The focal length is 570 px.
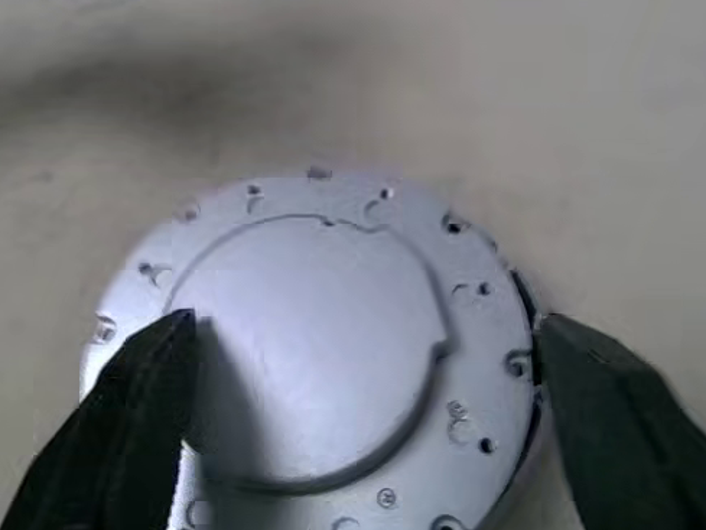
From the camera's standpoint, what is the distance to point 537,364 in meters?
0.104

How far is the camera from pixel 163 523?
7.5 cm

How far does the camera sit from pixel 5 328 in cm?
17.5

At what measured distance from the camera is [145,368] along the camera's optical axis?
77mm

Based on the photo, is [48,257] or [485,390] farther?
[48,257]

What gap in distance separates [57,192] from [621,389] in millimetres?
208

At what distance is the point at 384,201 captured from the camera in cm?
12.0

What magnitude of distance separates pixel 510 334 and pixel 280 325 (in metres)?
0.041

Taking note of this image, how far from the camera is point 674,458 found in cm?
7.0

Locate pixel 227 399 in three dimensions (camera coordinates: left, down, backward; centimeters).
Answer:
(2.2, 2.4, -10.0)

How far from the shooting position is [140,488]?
2.71 inches

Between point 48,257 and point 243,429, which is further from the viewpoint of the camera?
point 48,257

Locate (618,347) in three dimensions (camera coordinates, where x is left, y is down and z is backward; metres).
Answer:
(-0.039, 0.012, -0.087)

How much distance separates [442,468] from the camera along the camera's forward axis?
92 mm

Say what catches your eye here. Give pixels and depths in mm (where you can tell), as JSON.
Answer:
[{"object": "motor housing", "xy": [523, 302]}, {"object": "lid", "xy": [325, 361], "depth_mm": 100}]

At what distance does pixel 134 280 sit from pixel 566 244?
11.8 centimetres
